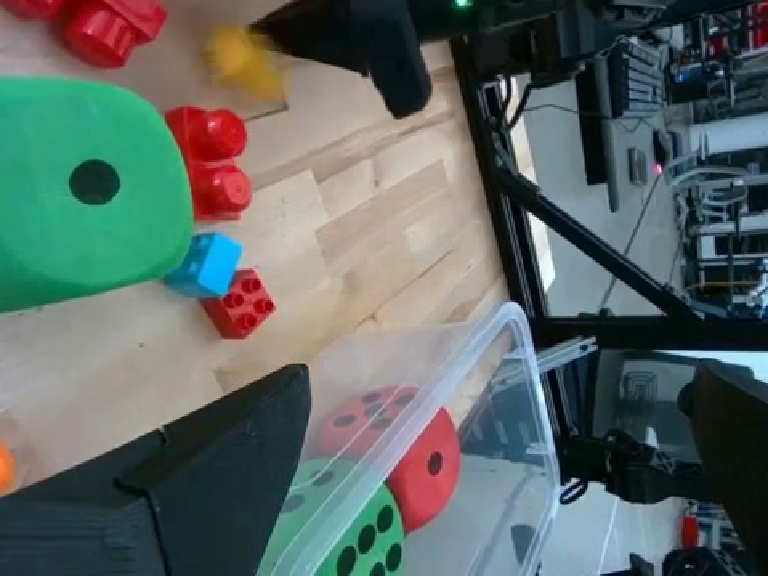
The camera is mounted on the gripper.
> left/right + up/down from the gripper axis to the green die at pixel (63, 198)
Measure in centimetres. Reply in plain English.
Aligning the claw with the green die at pixel (63, 198) in the gripper's own frame takes 14.7 centimetres to the left and 2.5 centimetres up.
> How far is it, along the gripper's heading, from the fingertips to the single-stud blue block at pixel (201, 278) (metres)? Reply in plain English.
Along the tool axis, the single-stud blue block at pixel (201, 278) sits beyond the tool tip by 0.167 metres.
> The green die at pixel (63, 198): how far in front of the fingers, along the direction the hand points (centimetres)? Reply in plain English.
The axial distance from the jaws to the green die at pixel (63, 198) is 8.5 centimetres.
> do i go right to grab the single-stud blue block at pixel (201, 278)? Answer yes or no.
no
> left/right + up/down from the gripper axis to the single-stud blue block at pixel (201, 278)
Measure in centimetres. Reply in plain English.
Aligning the claw with the single-stud blue block at pixel (201, 278) in the tool frame takes 14.4 centimetres to the left and 3.3 centimetres down.
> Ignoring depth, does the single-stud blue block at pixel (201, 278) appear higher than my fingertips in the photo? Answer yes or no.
Yes.
